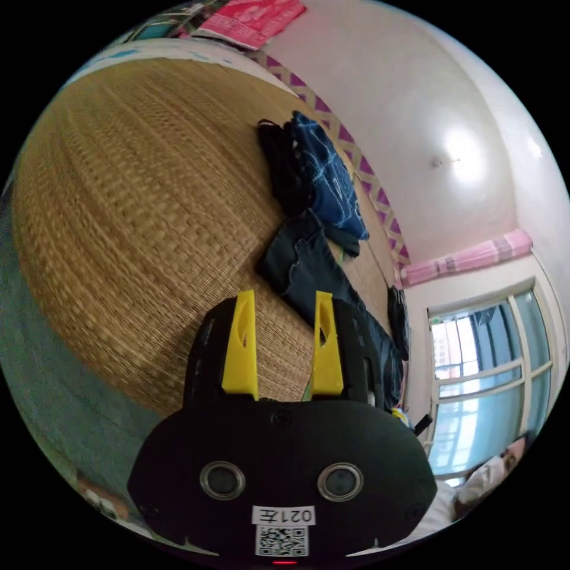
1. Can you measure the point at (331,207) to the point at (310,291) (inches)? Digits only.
6.5
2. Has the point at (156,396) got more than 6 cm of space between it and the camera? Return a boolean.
True
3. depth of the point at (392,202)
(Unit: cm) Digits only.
162.6
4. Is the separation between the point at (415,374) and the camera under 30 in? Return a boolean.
False
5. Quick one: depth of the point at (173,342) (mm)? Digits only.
130
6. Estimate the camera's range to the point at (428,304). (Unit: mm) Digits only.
1647
